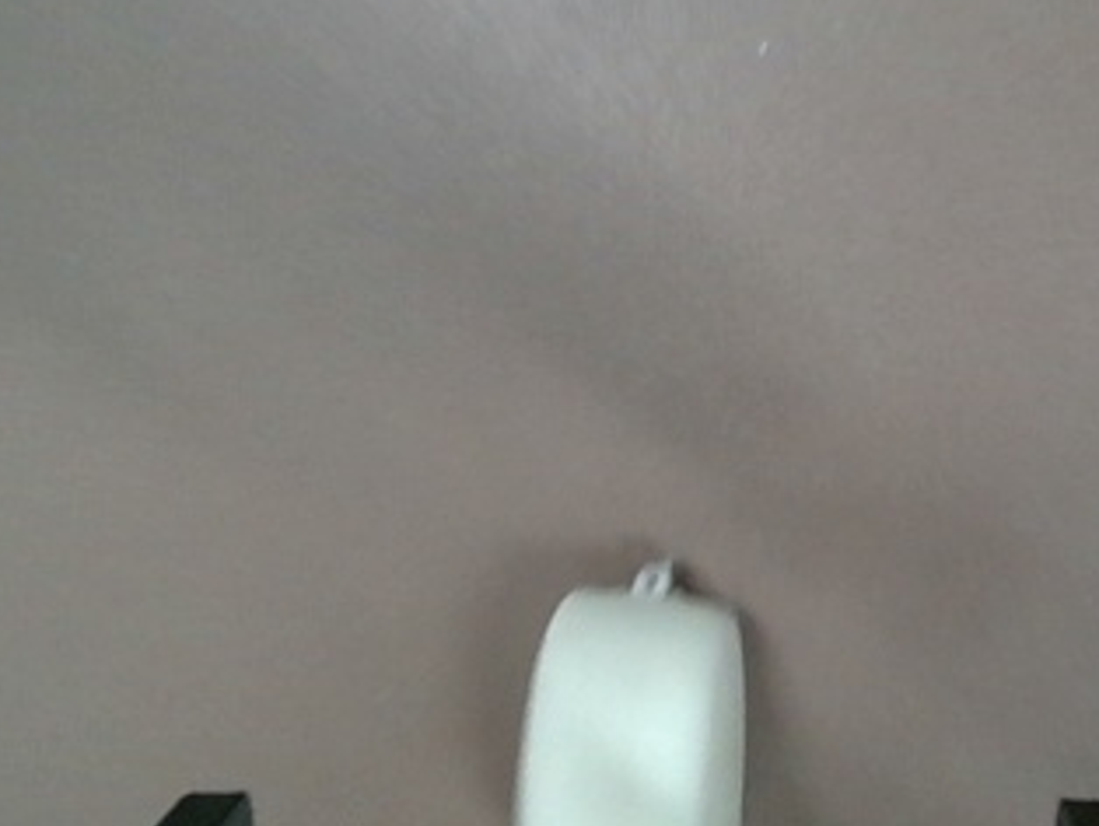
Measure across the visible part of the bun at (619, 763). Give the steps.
True size ≈ 4.0 cm
Edge pixels: (521, 757), (744, 771)
Size in pixels = √((744 − 521)² + (771 − 757)²) = 223 px
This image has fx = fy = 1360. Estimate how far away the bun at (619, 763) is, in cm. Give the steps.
Depth = focal length × true size ÷ size in pixels = 1360 × 4.0 ÷ 223 = 24.4 cm
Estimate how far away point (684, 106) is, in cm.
24.5
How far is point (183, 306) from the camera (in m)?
0.26
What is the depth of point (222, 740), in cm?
26.7
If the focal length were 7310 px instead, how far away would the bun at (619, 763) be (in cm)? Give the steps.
Depth = focal length × true size ÷ size in pixels = 7310 × 4.0 ÷ 223 = 131.1 cm
